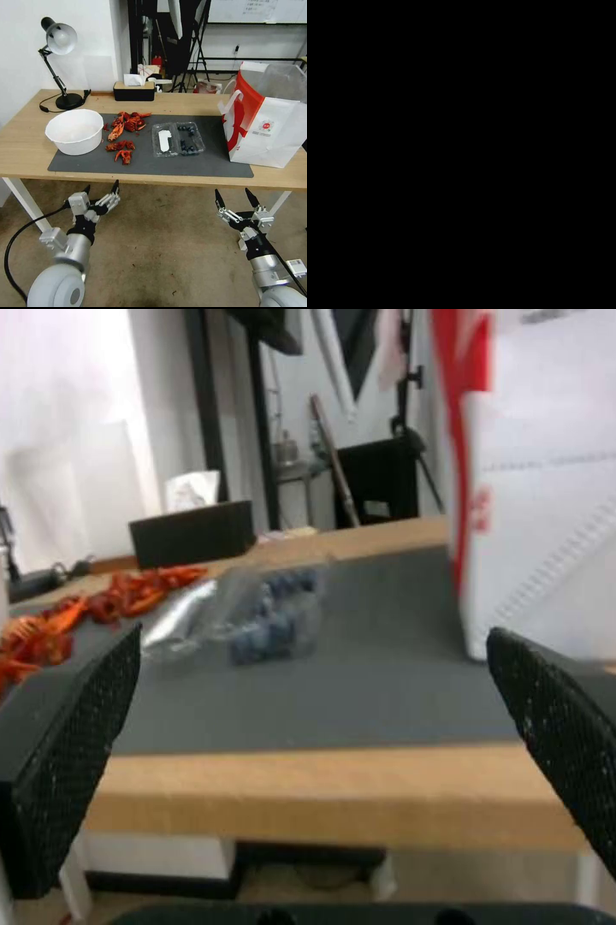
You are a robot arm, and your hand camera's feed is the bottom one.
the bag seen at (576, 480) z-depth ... 24.0 centimeters.
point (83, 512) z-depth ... 91.8 centimeters.
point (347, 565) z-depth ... 57.9 centimeters.
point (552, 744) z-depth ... 9.7 centimeters.
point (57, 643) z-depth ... 42.8 centimeters.
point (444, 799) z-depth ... 19.2 centimeters.
